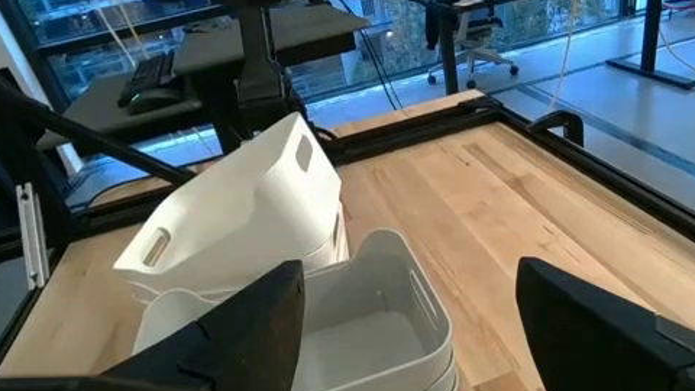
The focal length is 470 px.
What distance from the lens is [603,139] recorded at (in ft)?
8.236

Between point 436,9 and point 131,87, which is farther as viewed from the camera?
point 436,9

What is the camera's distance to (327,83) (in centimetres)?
354.8

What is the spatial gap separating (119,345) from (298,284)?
1.625ft

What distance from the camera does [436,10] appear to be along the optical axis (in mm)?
2770

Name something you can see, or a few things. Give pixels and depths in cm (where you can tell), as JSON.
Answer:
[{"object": "grey baskets", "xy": [361, 326], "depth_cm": 39.7}, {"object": "tilted white basket", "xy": [249, 209]}]

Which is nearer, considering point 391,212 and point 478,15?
point 391,212

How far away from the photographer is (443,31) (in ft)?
9.955

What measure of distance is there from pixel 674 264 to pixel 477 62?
3.496m

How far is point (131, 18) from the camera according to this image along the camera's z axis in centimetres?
325.1

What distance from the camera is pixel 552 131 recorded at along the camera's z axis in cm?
70.3

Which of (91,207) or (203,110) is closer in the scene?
(91,207)

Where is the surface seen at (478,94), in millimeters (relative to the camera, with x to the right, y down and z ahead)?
(261, -200, 920)

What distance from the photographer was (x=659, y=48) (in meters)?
3.424

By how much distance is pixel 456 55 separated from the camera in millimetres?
3534

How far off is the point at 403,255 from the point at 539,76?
3.514 m

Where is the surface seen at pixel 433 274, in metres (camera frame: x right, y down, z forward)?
(0.093, 0.085, 0.502)

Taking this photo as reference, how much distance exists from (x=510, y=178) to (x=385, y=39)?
3156 mm
